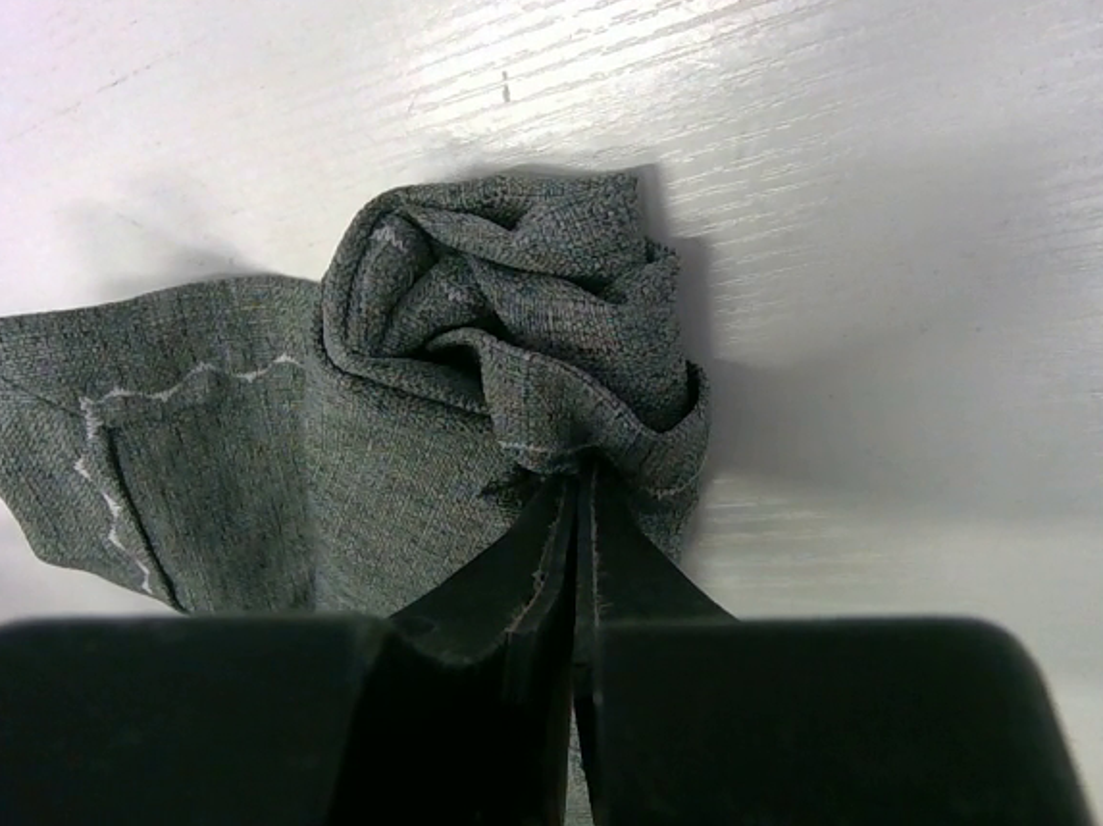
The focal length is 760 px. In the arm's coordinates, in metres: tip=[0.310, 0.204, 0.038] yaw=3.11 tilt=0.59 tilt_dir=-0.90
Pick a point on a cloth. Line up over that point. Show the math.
Cloth: at (249, 441)
Where the gripper would land: (607, 455)
Offset right in the picture ≈ -0.088 m
Offset up in the picture ≈ -0.008 m
Picture right, in the arm's axes = (cos(yaw), sin(yaw)) = (cos(3.11), sin(3.11)) = (-1.000, 0.032)
Picture up, in the arm's axes = (-sin(yaw), cos(yaw)) = (-0.032, -1.000)
Move = offset right · picture right + offset up · picture up = -0.088 · (-1.000, 0.032) + (-0.008) · (-0.032, -1.000) = (0.088, 0.005) m
New position = tip + move = (0.310, 0.204) + (0.088, 0.005) = (0.398, 0.209) m
Distance to move = √(0.088² + 0.005²) = 0.088 m
Lined up to begin with (within 0.02 m)? 0.088 ≥ 0.02, so no
